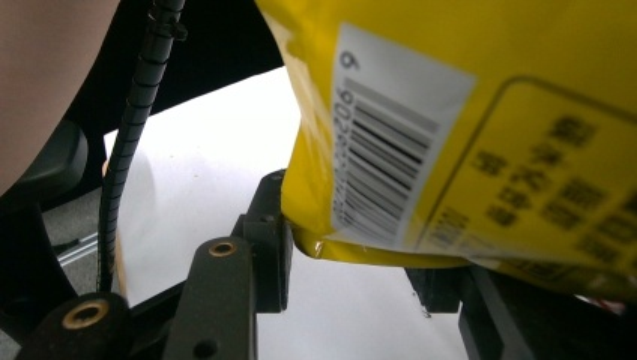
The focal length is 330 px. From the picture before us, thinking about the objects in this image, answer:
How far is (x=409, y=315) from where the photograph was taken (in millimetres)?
181

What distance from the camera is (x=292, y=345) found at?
180 millimetres

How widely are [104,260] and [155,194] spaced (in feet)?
0.217

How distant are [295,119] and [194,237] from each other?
149 millimetres

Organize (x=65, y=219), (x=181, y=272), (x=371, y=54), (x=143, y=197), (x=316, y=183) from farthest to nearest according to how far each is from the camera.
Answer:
(x=65, y=219) > (x=143, y=197) > (x=181, y=272) > (x=316, y=183) > (x=371, y=54)

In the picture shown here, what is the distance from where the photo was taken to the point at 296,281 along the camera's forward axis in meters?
0.207

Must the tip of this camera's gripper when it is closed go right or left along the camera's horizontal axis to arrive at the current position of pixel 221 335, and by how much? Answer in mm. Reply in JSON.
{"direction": "left", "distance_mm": 24}

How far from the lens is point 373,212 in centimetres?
6.3

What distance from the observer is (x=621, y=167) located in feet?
0.147

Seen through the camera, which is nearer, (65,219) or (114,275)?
(114,275)

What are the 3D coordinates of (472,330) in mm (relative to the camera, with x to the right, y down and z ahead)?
(34, 33, 71)

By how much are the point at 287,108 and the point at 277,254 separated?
27.7 cm

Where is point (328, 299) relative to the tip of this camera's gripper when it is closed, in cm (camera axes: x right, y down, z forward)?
(-0.2, 6.3, 8.3)

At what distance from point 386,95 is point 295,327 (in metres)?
0.173

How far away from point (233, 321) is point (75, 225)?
140.8 centimetres

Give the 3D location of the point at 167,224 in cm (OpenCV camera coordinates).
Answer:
(-11.8, 3.4, 25.6)

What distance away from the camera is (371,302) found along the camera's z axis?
190 millimetres

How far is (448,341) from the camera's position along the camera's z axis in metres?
0.169

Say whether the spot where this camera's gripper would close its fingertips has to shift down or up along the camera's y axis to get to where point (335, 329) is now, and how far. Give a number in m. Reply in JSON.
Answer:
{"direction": "down", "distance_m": 0.075}

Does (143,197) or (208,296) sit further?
(143,197)

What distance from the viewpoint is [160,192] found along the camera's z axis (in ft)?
0.925

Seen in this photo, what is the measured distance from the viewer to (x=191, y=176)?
0.290m

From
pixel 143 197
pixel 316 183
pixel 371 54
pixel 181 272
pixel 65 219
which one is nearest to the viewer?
pixel 371 54

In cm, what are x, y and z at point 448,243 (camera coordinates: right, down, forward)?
(2.8, 1.4, 7.0)

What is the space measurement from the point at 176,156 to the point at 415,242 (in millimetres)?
296

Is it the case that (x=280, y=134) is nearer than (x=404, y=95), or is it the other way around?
(x=404, y=95)

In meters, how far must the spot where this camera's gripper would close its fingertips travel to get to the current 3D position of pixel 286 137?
0.204
